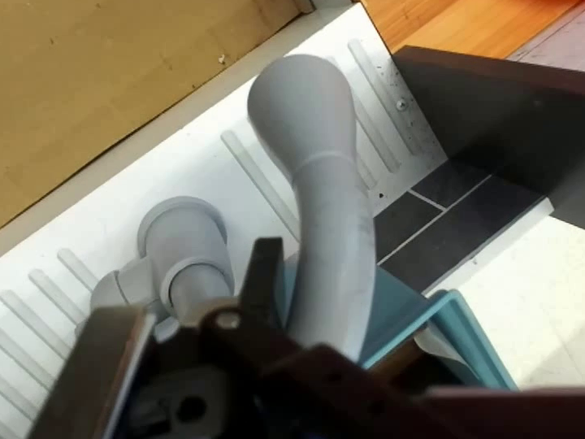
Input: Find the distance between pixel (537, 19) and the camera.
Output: About 36.1 centimeters.
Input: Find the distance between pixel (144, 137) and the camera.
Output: About 38.9 centimeters.
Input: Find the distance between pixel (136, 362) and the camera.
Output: About 10.1 centimeters.
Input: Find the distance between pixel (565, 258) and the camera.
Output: About 36.2 centimeters.
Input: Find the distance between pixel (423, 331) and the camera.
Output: About 23.7 centimeters.
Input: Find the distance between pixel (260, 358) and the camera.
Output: About 10.0 centimeters.
